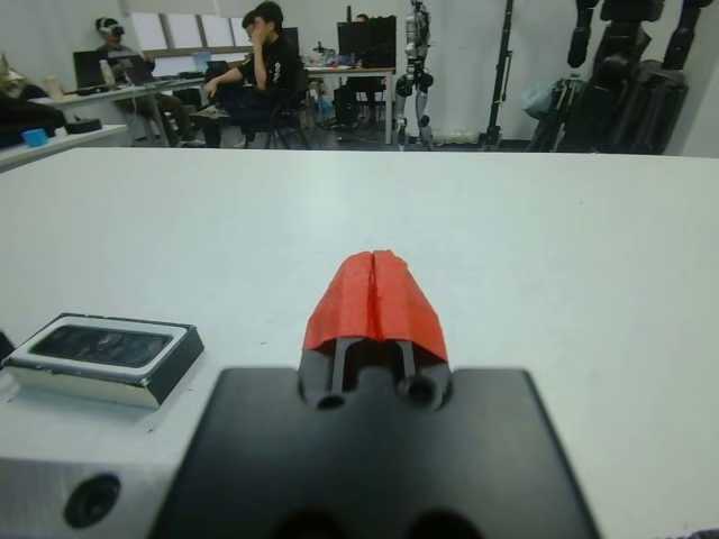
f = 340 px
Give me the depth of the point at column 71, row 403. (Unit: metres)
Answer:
Its depth is about 0.19 m.
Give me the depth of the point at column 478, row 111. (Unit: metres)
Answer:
Its depth is about 2.58 m.
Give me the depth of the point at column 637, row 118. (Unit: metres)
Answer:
Its depth is about 1.84 m.
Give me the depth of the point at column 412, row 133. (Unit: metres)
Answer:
Its depth is about 2.66 m.
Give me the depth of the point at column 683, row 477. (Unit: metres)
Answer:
Its depth is about 0.14 m.
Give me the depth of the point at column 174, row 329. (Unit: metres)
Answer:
Its depth is about 0.21 m.
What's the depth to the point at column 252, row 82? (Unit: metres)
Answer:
About 2.17 m.
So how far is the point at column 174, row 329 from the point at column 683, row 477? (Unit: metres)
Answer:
The distance is about 0.28 m.
